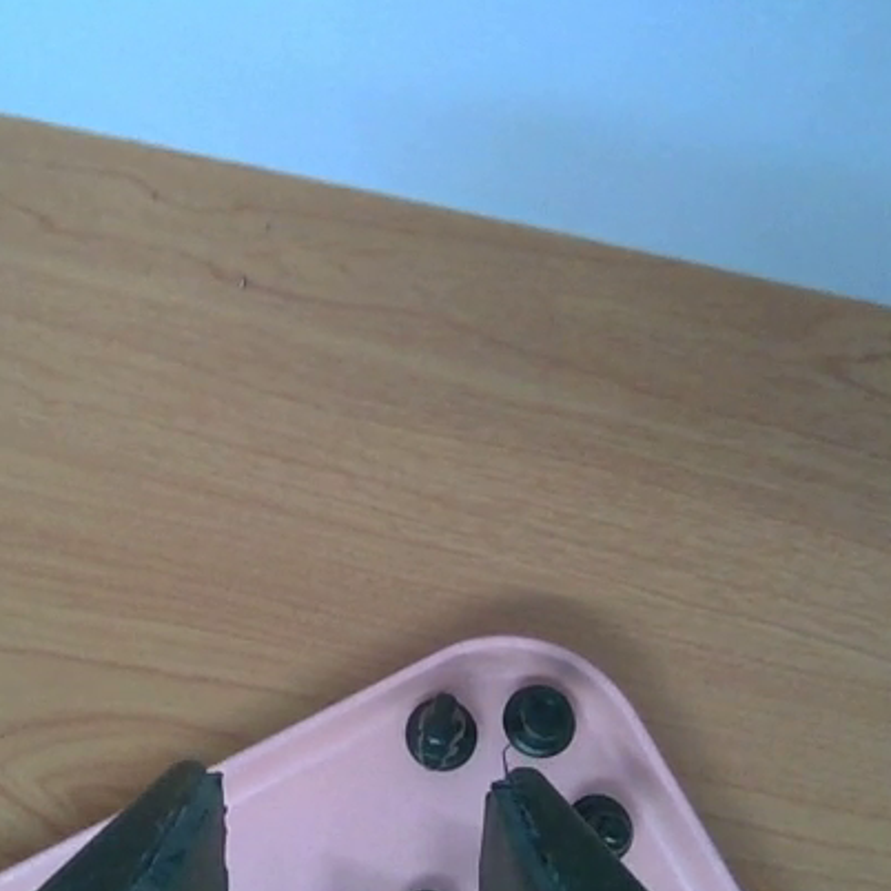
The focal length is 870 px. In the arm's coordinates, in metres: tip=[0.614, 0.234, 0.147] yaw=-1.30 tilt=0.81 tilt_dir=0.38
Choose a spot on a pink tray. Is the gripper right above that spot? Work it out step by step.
Pink tray: at (342, 827)
Where the gripper would land: (422, 821)
Error right in the image ~ -0.019 m
Error up in the image ~ -0.002 m
Image right, in the arm's axes = (cos(yaw), sin(yaw)) = (cos(-1.30), sin(-1.30)) = (0.267, -0.964)
Image up, in the arm's axes = (-sin(yaw), cos(yaw)) = (0.964, 0.267)
Move = error right * image right + error up * image up = -0.019 * (0.267, -0.964) + (-0.002) * (0.964, 0.267) = (-0.007, 0.018) m
Goal = tip + move = (0.614, 0.234) + (-0.007, 0.018) = (0.607, 0.252) m
Length of the move = sqrt((-0.007)**2 + 0.018**2) = 0.019 m
Lined up (within 0.02 m)? 0.019 < 0.02, so yes
